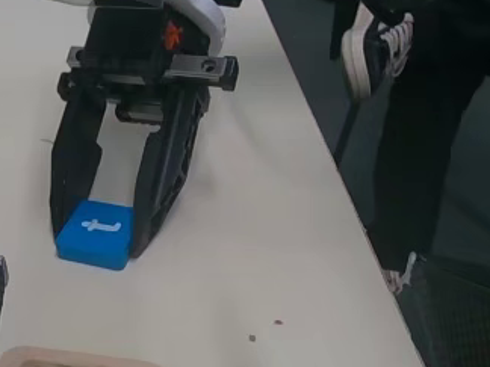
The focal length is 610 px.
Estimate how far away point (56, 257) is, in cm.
25.5
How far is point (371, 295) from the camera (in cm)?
23.8
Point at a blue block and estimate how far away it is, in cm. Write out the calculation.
Position in the image: (94, 237)
Opposite edges: (64, 228), (128, 239)
Apparent size = √((128 - 64)² + (239 - 228)²) = 65 px
Physical size ≈ 2.9 cm
Depth = focal length · physical size / apparent size = 610 · 2.9 / 65 = 27.2 cm
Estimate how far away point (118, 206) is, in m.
0.272
